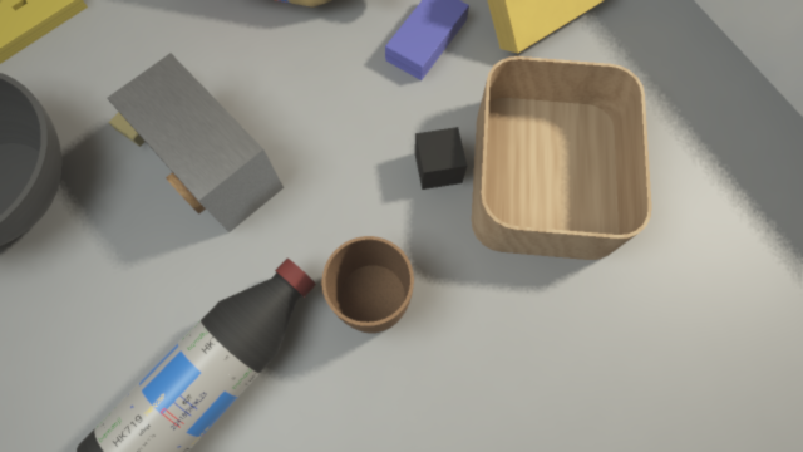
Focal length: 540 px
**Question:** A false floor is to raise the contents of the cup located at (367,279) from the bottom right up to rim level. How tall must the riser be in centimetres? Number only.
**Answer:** 6.0

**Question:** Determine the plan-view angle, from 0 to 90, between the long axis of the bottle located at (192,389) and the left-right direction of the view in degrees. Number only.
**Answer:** 49

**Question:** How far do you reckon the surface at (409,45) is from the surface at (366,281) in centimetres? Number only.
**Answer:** 21.4

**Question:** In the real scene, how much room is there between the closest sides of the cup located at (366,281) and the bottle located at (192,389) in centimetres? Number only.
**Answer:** 1.1

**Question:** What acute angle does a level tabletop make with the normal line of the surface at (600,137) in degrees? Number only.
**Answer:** 90

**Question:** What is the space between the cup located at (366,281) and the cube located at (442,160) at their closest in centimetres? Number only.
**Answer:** 7.1

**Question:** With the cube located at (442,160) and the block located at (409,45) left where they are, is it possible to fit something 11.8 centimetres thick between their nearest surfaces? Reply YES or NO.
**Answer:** NO

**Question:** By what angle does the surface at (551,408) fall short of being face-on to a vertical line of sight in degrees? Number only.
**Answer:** 0

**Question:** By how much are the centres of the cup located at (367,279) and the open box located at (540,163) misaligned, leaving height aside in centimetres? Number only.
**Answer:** 18.3

